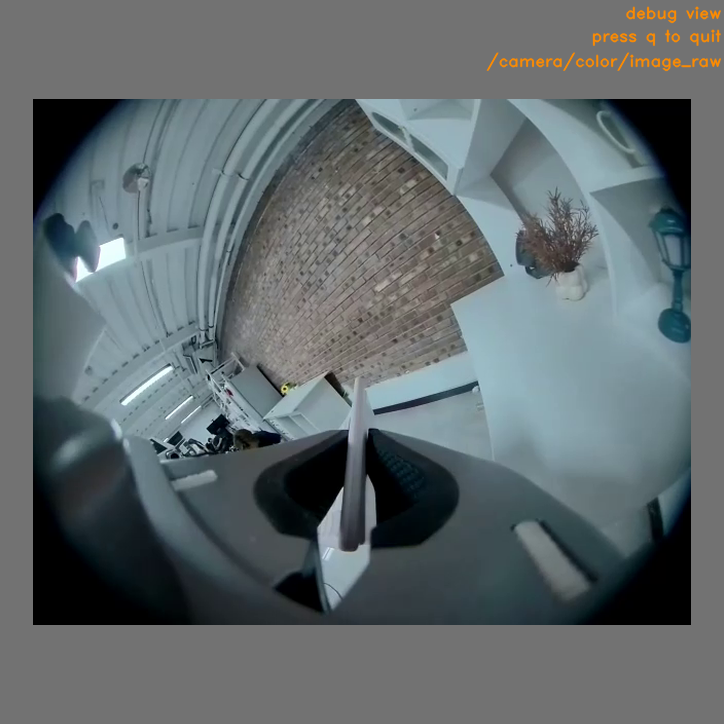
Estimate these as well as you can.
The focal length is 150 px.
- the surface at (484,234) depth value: 0.56 m.
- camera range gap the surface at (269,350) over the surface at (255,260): 0.70 m.
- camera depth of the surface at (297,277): 1.27 m.
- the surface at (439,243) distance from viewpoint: 0.78 m.
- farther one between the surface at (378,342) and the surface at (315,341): The surface at (315,341).
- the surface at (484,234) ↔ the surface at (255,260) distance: 2.00 m.
